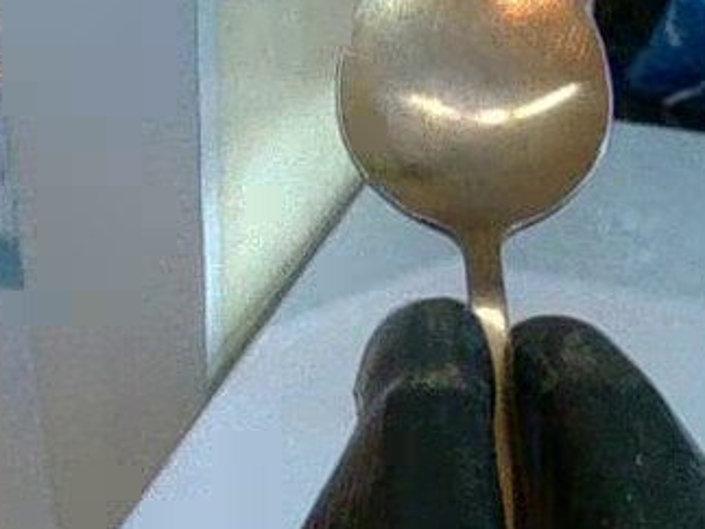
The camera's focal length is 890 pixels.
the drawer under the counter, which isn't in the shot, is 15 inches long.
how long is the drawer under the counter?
15 inches
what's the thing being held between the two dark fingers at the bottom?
it's a metal spoon, held by its handle with the bowl end pointing up.
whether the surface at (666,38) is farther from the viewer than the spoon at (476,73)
yes
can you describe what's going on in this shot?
two dark gripper fingers are pinching the handle of a shiny metal spoon, which takes up much of the upper part of the view. behind it there's a pale, flat surface, with greyish panels to the left. a bit of something blue shows against a dark patch in the top right corner.
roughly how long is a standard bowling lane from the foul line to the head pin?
it's 60 feet, or about 18.3 meters.
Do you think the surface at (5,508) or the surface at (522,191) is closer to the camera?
the surface at (522,191)
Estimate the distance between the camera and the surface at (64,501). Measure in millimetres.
468 mm
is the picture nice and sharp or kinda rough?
it's kinda rough, with a grainy, soft look and smeared detail.
